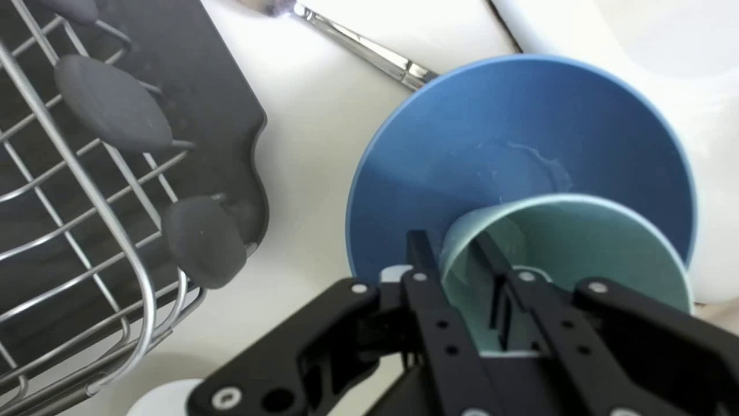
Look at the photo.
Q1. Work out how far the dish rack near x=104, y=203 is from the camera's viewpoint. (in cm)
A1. About 17.7 centimeters

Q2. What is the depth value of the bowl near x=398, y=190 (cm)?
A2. About 25.0 centimeters

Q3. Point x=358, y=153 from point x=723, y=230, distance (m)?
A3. About 0.225 meters

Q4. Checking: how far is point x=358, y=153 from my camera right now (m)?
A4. About 0.276 meters

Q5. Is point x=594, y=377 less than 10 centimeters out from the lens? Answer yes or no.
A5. Yes

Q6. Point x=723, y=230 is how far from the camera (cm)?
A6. About 25.3 centimeters

